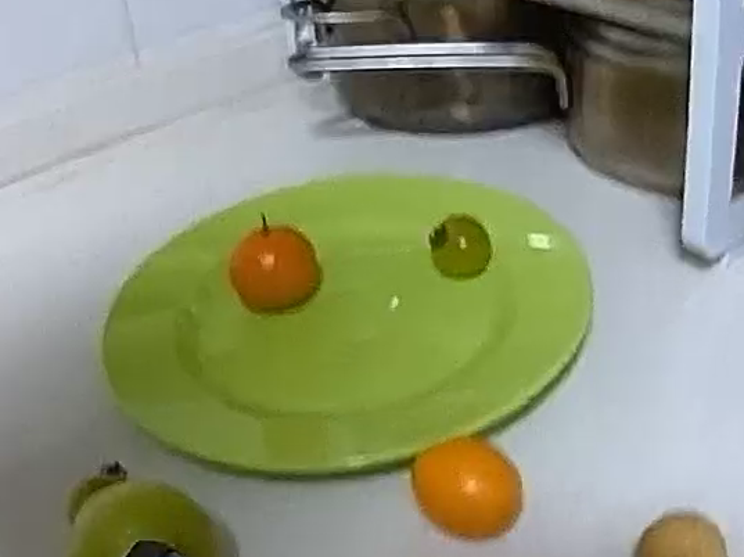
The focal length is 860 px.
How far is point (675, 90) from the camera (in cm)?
43.2
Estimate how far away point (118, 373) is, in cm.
34.0
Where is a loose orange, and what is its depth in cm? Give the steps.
Position in the image: (467, 485)
Edges: (413, 497), (523, 483)
Span in pixels = √((523 - 413)² + (497 - 483)²) = 111 px
True span ≈ 3.7 cm
Distance from the camera = focal length · true span / span in pixels = 860 · 3.7 / 111 = 28.7 cm
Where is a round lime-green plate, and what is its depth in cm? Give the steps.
Position in the image: (201, 365)
Edges: (100, 351), (594, 299)
Span in pixels = √((594 - 100)² + (351 - 299)²) = 497 px
True span ≈ 21.8 cm
Distance from the camera = focal length · true span / span in pixels = 860 · 21.8 / 497 = 37.7 cm
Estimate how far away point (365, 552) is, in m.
0.283
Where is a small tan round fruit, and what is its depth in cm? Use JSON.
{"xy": [682, 554], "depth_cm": 25.0}
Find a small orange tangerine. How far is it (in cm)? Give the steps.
Position in the image: (273, 263)
Edges: (246, 231), (301, 306)
Span in pixels = √((301 - 246)² + (306 - 231)²) = 93 px
True span ≈ 4.3 cm
Distance from the camera = focal length · true span / span in pixels = 860 · 4.3 / 93 = 39.8 cm
